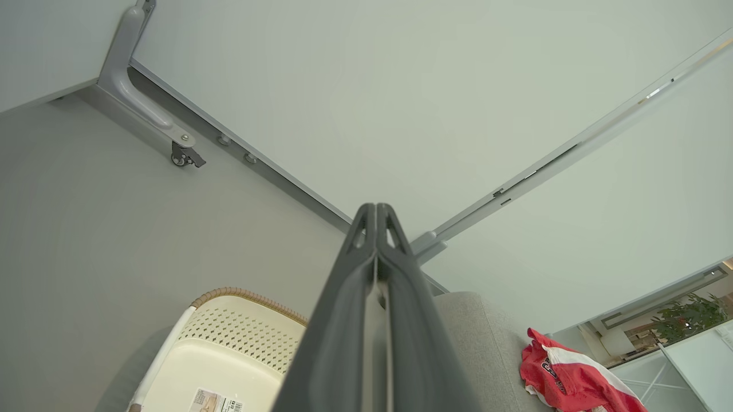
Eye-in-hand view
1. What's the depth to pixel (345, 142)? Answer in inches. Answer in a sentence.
In camera coordinates, pixel (345, 142) has a depth of 29.7 inches.
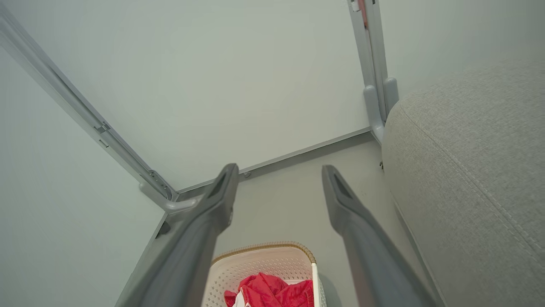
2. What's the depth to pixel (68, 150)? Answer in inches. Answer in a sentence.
In camera coordinates, pixel (68, 150) has a depth of 24.7 inches.
